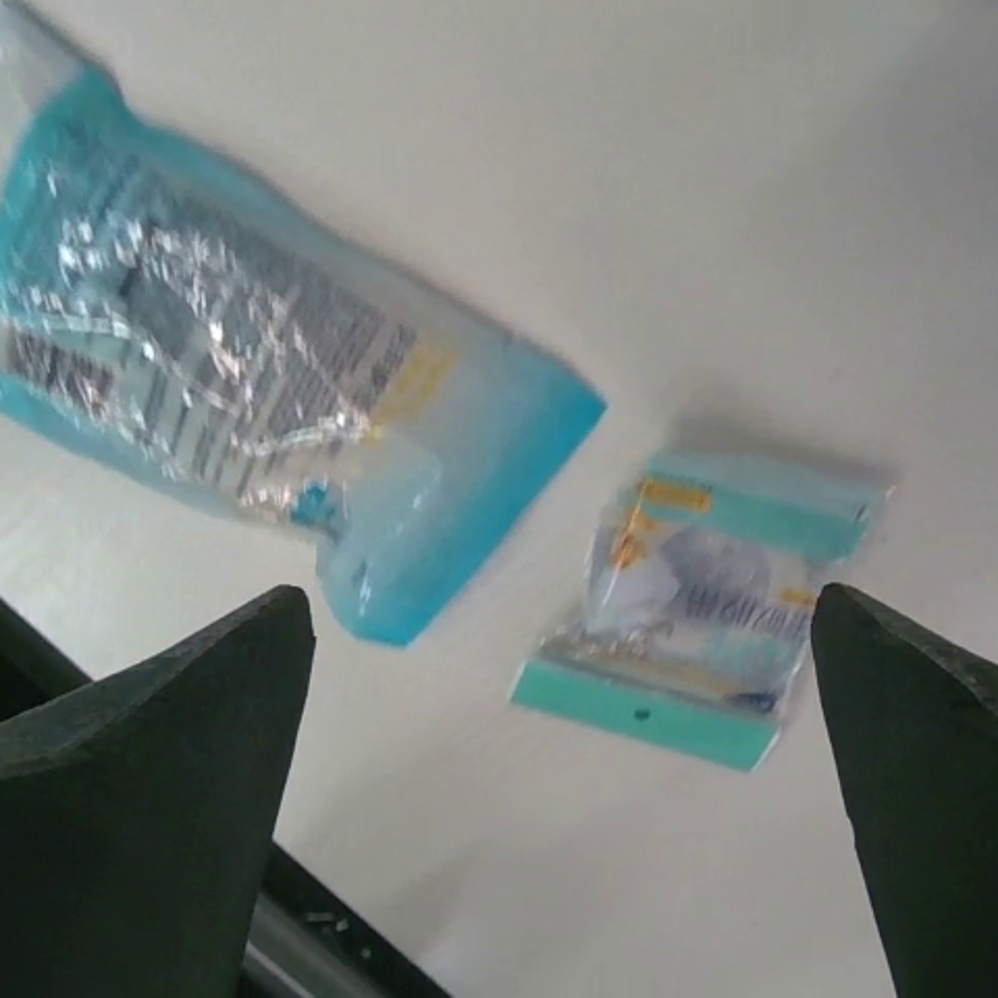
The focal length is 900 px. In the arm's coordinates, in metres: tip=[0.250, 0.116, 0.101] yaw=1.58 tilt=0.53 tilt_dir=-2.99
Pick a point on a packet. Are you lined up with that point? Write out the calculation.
Packet: at (726, 539)
Spot straight below the gripper: (591, 438)
Error right in the image ≈ 0.036 m
Error up in the image ≈ -0.022 m
Image right, in the arm's axes = (cos(yaw), sin(yaw)) = (cos(1.58), sin(1.58)) = (-0.009, 1.000)
Image up, in the arm's axes = (-sin(yaw), cos(yaw)) = (-1.000, -0.009)
Move = error right × image right + error up × image up = 0.036 × (-0.009, 1.000) + (-0.022) × (-1.000, -0.009) = (0.022, 0.036) m
Target = tip + move = (0.250, 0.116) + (0.022, 0.036) = (0.272, 0.152) m
Length of the move = √(0.022² + 0.036²) = 0.042 m
Lined up (within 0.02 m)? 0.042 ≥ 0.02, so no
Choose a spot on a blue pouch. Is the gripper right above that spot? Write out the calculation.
Blue pouch: at (113, 290)
Spot straight below the gripper: (591, 438)
Error right in the image ≈ -0.115 m
Error up in the image ≈ 0.040 m
Image right, in the arm's axes = (cos(yaw), sin(yaw)) = (cos(1.58), sin(1.58)) = (-0.009, 1.000)
Image up, in the arm's axes = (-sin(yaw), cos(yaw)) = (-1.000, -0.009)
Move = error right × image right + error up × image up = -0.115 × (-0.009, 1.000) + 0.040 × (-1.000, -0.009) = (-0.039, -0.115) m
Target = tip + move = (0.250, 0.116) + (-0.039, -0.115) = (0.211, 0.001) m
Length of the move = √((-0.039)² + (-0.115)²) = 0.121 m
Lined up (within 0.02 m)? 0.121 ≥ 0.02, so no
